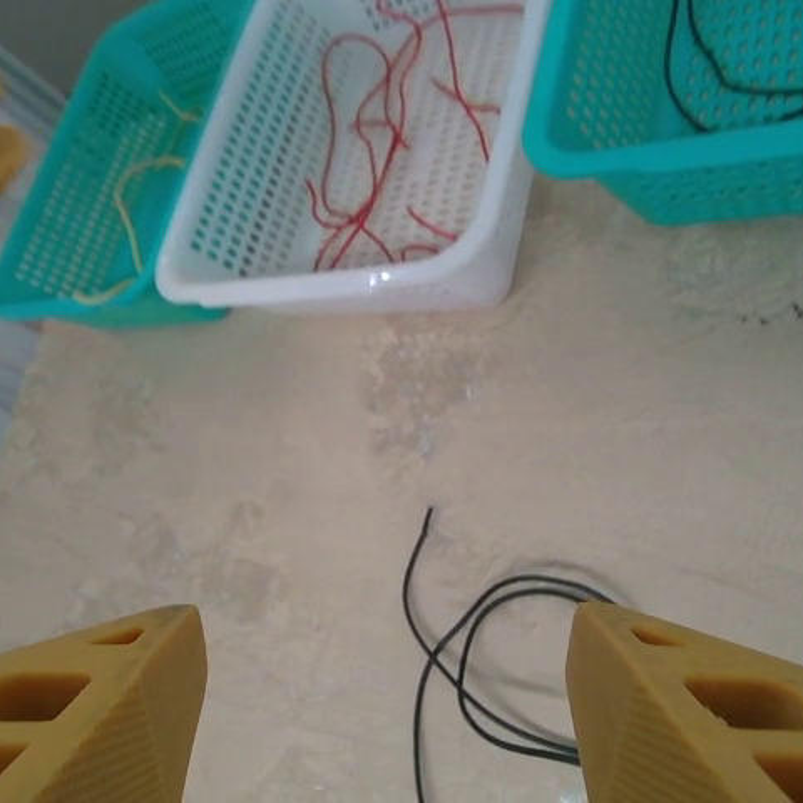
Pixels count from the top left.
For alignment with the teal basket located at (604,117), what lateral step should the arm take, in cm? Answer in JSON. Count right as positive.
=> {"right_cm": 12}
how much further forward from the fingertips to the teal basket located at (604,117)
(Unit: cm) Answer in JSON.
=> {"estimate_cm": 33}
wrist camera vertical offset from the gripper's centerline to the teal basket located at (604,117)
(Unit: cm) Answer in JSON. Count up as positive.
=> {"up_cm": 5}
